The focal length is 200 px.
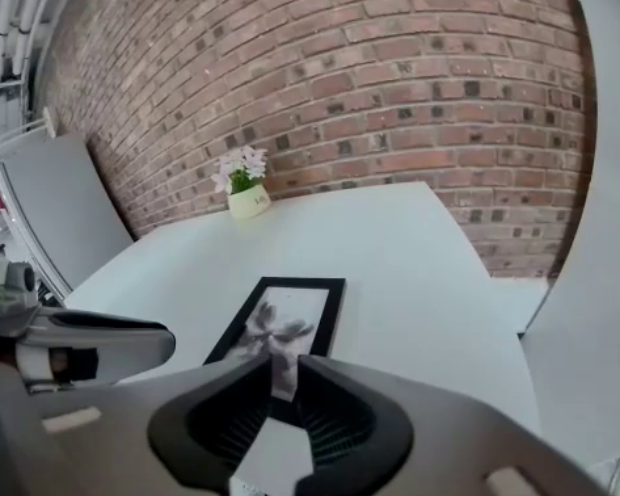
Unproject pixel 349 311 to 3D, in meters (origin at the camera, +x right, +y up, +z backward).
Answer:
(0.040, -0.063, -0.193)

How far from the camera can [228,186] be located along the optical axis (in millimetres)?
465

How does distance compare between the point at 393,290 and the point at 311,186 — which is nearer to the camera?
the point at 393,290

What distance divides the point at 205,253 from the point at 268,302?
0.894ft

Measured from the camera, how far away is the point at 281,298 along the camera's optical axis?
8.63 inches

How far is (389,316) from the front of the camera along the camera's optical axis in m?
0.176

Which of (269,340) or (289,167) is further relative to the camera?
(289,167)

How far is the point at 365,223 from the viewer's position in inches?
13.64

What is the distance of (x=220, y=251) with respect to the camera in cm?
39.5

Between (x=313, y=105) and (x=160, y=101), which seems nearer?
(x=313, y=105)

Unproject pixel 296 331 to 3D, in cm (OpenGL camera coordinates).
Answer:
(-1.1, -7.8, -17.5)

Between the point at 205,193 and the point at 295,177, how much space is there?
393mm

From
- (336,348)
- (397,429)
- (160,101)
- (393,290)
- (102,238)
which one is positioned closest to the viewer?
(397,429)

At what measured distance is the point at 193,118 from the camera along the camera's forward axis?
0.554m

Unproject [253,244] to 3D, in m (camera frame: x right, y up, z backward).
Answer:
(-0.112, 0.007, -0.382)

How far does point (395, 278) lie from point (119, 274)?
73.9 centimetres

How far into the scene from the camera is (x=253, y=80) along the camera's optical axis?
0.460 meters

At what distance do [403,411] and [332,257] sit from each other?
234 mm

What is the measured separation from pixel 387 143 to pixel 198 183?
684 millimetres

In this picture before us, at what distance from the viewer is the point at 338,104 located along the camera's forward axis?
0.459m

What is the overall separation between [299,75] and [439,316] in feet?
1.973

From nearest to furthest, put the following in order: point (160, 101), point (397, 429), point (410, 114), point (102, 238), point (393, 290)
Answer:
point (397, 429), point (393, 290), point (410, 114), point (160, 101), point (102, 238)

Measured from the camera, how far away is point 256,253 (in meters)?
0.345
